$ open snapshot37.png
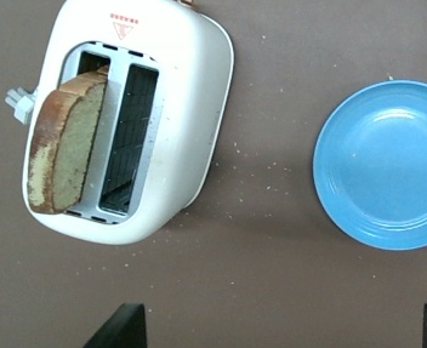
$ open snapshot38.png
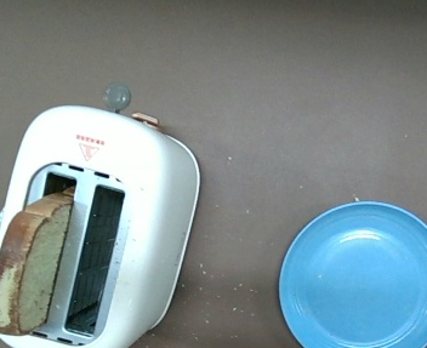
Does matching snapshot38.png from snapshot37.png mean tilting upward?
Yes
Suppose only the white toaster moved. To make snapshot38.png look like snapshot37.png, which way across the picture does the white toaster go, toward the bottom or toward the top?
Toward the top
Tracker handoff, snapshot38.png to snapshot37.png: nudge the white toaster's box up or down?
Up
